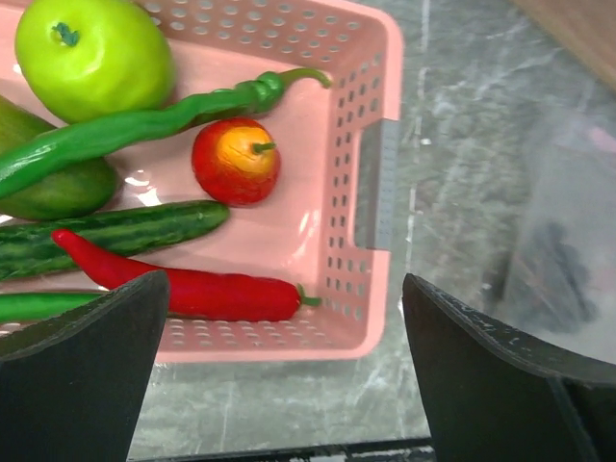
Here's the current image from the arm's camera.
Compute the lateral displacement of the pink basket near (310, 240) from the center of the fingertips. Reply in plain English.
0.011 m to the right, more or less.
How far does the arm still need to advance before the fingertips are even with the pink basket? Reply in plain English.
That'd be 0.118 m.
